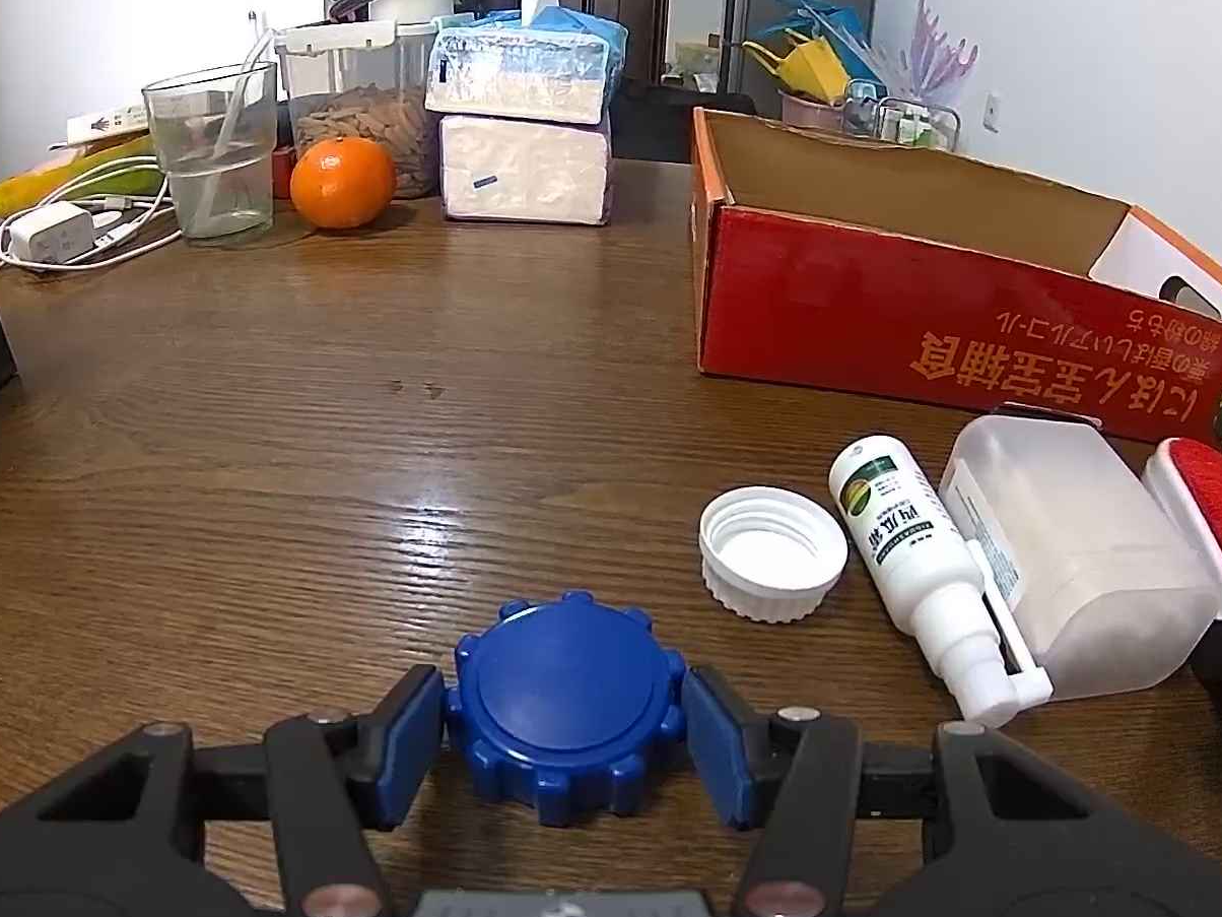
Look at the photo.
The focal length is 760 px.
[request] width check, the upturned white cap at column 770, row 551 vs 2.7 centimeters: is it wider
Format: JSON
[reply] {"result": true}
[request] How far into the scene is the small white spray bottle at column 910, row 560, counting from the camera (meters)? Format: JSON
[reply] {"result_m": 0.18}
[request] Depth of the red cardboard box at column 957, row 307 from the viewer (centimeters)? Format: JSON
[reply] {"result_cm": 26}
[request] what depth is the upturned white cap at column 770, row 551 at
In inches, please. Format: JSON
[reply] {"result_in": 8}
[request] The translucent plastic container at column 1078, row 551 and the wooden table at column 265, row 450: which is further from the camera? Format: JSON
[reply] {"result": "wooden table"}
